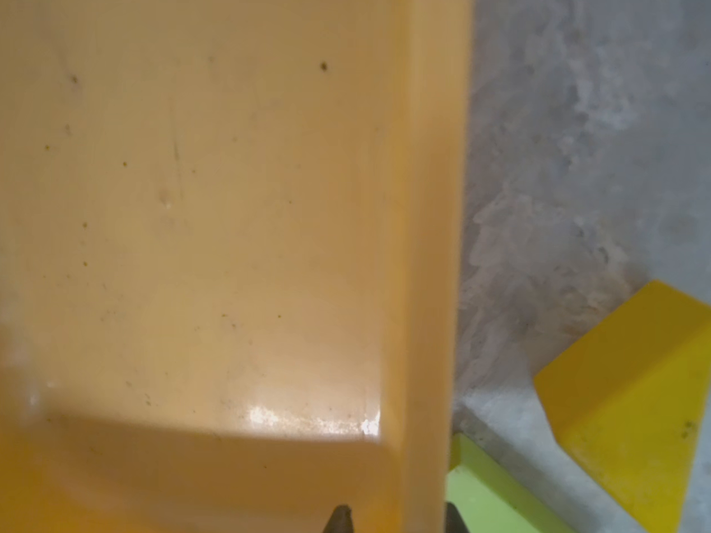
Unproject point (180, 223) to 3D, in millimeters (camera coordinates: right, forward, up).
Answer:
(-51, 119, 11)

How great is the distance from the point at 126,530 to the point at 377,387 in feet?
0.365

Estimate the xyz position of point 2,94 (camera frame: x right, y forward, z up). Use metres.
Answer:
(-0.098, 0.122, 0.045)

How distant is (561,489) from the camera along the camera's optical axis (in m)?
0.111

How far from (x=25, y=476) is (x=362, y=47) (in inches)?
7.05

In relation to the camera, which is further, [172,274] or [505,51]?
[172,274]

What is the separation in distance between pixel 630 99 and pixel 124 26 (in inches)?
5.03

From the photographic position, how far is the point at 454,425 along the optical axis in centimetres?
11.5

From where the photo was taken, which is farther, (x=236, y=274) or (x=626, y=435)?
(x=236, y=274)

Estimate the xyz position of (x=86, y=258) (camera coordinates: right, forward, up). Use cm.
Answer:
(-8.4, 13.0, 0.1)

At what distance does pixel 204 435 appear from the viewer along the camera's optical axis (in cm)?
13.6

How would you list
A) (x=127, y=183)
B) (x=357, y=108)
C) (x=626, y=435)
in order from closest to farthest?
(x=626, y=435)
(x=357, y=108)
(x=127, y=183)

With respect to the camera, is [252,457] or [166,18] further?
[252,457]

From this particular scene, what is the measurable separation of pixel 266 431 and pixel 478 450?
0.072m

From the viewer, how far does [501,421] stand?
0.111m

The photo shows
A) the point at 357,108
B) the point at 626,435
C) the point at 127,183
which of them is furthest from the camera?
the point at 127,183

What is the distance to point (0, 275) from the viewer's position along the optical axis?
0.138m

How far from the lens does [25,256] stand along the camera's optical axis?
0.134 meters

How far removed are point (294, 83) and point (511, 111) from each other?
0.055 meters

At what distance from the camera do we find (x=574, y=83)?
89 millimetres

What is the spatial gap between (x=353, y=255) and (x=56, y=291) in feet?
0.333

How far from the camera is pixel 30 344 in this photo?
0.469 ft

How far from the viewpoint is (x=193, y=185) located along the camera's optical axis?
0.378ft
